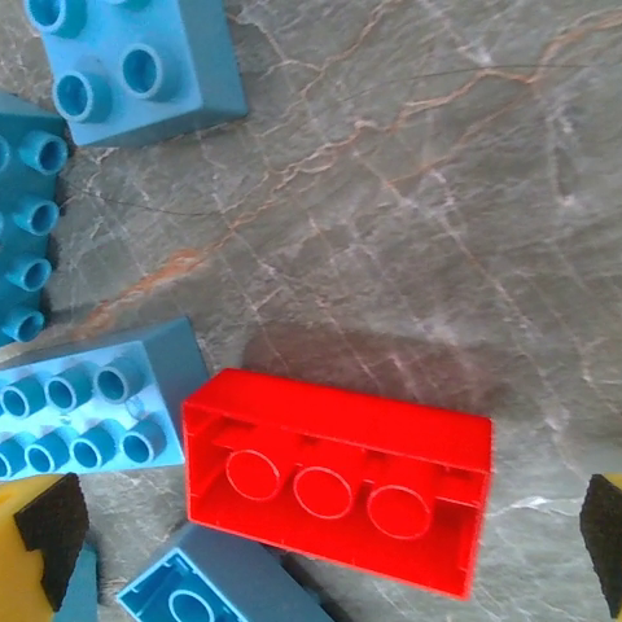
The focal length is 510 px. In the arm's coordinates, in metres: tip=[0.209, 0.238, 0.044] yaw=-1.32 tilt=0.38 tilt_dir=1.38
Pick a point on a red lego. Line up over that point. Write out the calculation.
Red lego: pixel (338, 481)
Going straight down, the gripper lands at: (349, 466)
Offset right in the picture ≈ -0.002 m
Offset up in the picture ≈ -0.006 m
Picture right, in the arm's axes = (cos(yaw), sin(yaw)) = (cos(-1.32), sin(-1.32)) = (0.248, -0.969)
Picture up, in the arm's axes = (-sin(yaw), cos(yaw)) = (0.969, 0.248)
Move = offset right × picture right + offset up × picture up = -0.002 × (0.248, -0.969) + (-0.006) × (0.969, 0.248) = (-0.006, 0.000) m
Target = tip + move = (0.209, 0.238) + (-0.006, 0.000) = (0.203, 0.238) m
Length of the move = √((-0.006)² + 0.000²) = 0.006 m
Lined up before moving (within 0.02 m)? 0.006 < 0.02, so yes
